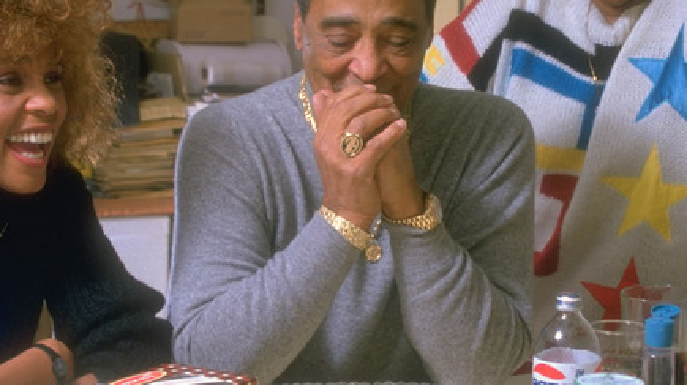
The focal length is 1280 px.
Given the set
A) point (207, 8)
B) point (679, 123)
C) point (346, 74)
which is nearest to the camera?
point (346, 74)

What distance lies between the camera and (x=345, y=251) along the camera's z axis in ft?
5.04

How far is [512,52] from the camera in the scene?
2176 millimetres

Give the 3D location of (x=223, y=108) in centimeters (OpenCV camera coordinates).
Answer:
(-16, -11, 172)

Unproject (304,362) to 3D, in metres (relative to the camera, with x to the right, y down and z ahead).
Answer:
(-0.05, 0.22, 1.68)

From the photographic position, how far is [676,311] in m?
1.47

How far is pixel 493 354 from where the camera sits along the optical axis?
5.36 feet

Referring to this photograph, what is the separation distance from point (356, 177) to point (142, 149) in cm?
232

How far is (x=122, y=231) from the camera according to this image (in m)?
3.70

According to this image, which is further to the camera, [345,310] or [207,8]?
[207,8]

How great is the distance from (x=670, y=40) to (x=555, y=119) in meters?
0.23

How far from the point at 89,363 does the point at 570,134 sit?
906 mm

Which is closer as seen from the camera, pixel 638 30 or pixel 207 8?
pixel 638 30

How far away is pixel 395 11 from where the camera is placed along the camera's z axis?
159cm

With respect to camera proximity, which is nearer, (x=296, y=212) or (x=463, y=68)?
(x=296, y=212)

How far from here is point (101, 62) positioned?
187cm

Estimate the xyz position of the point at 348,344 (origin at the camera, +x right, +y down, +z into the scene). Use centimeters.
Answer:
(1, 20, 167)

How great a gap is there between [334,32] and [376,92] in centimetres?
9

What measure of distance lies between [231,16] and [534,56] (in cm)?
235

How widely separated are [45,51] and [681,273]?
1.09m

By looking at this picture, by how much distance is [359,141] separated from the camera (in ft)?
5.07

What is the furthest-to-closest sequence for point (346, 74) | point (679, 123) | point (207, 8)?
point (207, 8)
point (679, 123)
point (346, 74)

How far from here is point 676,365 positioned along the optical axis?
1.53 metres
